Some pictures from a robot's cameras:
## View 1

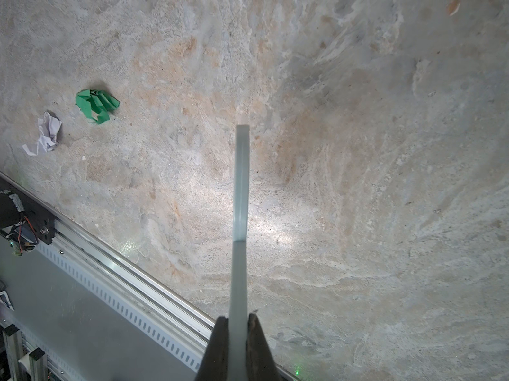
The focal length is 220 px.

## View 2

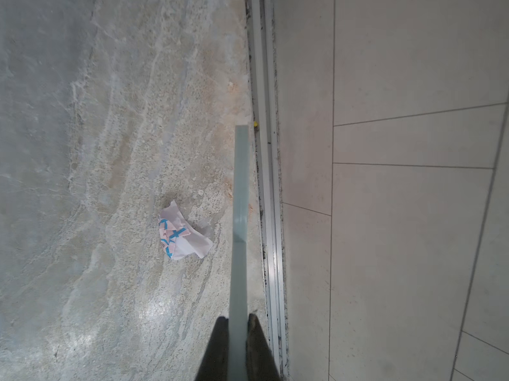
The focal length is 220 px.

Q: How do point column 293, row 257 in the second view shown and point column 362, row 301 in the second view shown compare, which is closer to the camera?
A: point column 362, row 301 in the second view shown
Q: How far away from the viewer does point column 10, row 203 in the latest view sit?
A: approximately 14.1 cm
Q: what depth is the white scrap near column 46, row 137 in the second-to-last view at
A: approximately 31.3 cm
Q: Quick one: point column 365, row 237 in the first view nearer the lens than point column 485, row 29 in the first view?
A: no
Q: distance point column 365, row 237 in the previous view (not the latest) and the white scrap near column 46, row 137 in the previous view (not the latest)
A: approximately 46.8 cm
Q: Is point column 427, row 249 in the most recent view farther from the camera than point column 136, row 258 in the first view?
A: no
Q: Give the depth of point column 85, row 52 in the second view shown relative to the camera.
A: approximately 15.8 cm
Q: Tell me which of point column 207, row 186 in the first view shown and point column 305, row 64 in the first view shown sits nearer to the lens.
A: point column 305, row 64 in the first view shown
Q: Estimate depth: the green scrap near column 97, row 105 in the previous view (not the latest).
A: approximately 26.9 cm
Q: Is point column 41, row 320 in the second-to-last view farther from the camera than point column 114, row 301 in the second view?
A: yes
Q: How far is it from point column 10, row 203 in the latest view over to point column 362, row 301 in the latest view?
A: approximately 34.4 cm
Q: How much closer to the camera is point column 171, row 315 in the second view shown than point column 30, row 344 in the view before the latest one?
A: 34.1 cm
